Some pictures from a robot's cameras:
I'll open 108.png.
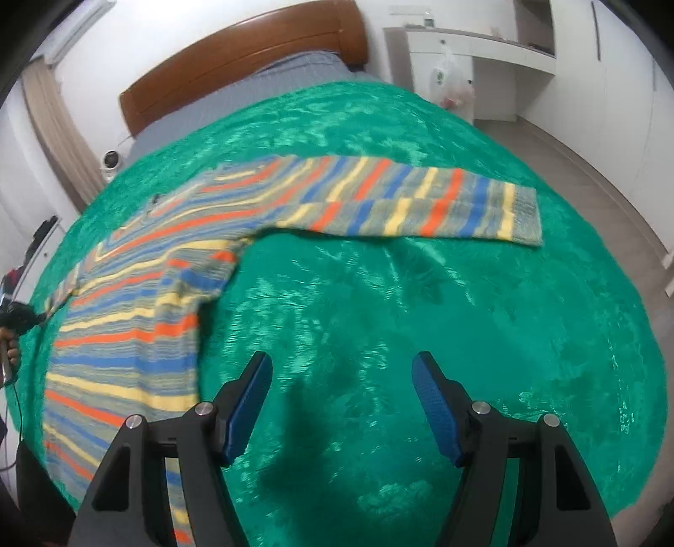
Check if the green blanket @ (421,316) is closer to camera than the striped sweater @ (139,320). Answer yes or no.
yes
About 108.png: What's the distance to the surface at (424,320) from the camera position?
15.8 cm
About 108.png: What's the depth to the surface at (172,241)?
26.5 cm
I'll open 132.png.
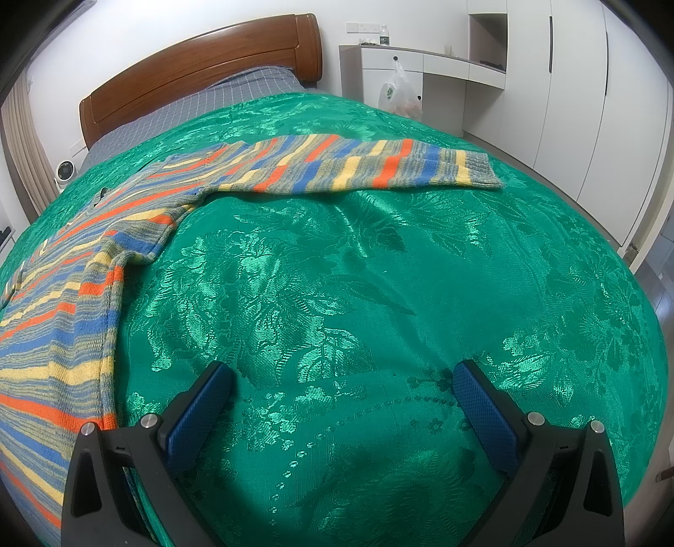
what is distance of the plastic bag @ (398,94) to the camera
117.4 cm
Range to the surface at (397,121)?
29.1 cm
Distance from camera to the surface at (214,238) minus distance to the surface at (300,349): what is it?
4.8 cm
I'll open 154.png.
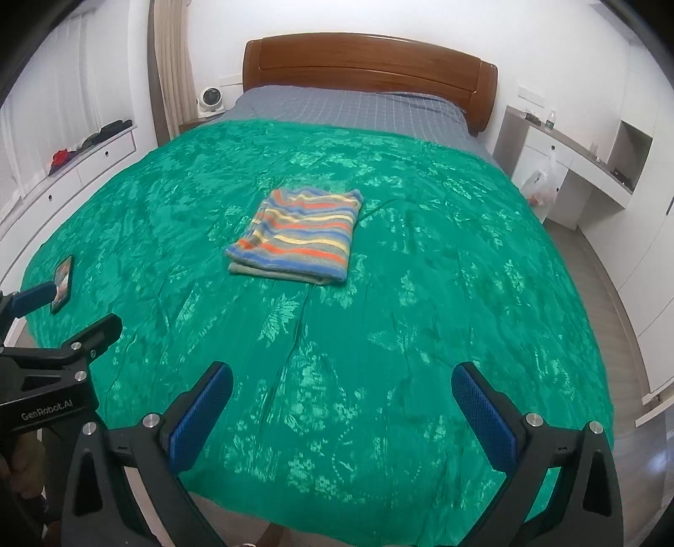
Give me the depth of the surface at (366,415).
26.3 cm
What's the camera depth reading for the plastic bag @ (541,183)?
118.1 cm
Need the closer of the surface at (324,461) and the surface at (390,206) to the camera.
the surface at (324,461)
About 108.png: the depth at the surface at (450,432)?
6.8 cm
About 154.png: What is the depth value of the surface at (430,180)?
66.1 cm
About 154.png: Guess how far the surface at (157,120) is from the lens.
148.7 cm
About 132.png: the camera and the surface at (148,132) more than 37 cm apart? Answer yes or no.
yes
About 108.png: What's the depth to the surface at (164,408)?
13.8 cm
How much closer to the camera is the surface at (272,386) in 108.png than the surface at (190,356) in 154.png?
13.9 cm
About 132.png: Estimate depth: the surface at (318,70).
124.3 cm
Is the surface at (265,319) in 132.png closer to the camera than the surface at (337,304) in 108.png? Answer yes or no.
yes
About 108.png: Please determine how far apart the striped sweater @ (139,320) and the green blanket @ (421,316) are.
24.9 cm
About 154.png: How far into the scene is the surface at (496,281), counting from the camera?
41.8 cm
